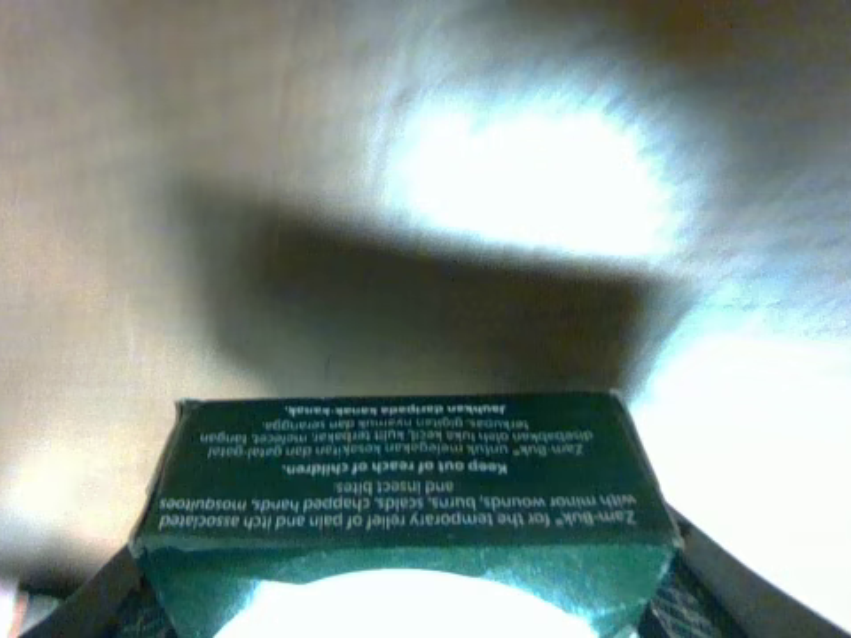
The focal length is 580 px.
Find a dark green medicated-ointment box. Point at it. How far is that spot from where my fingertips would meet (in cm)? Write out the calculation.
Where the fingertips would meet: at (385, 527), depth ≈ 9.5 cm
Dark green medicated-ointment box: at (405, 514), depth ≈ 5.8 cm
Ahead = object depth − fingertip depth = 5.8 − 9.5 = -3.7 cm
Right of the fingertips ≈ 0.2 cm
Down from the fingertips ≈ -1.5 cm
Straight-line distance = √(ahead² + right² + down²) = √((-3.7)² + 0.2² + (-1.5)²) = 4.0 cm
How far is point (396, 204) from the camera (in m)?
0.07
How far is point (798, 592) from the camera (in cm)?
14.8
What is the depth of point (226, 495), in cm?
6.1
